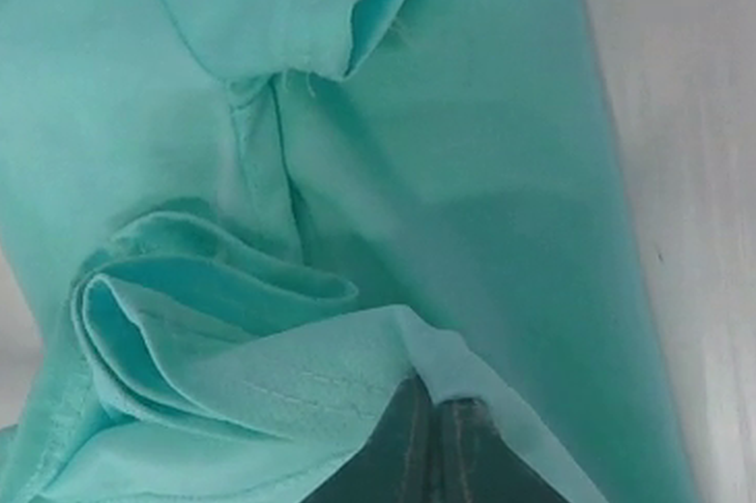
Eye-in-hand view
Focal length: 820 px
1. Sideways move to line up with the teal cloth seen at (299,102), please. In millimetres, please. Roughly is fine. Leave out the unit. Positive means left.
+37
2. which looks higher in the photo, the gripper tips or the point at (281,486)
the gripper tips
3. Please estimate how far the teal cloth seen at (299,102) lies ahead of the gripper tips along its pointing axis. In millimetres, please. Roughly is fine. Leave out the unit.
97
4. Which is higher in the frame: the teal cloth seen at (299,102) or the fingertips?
the teal cloth seen at (299,102)
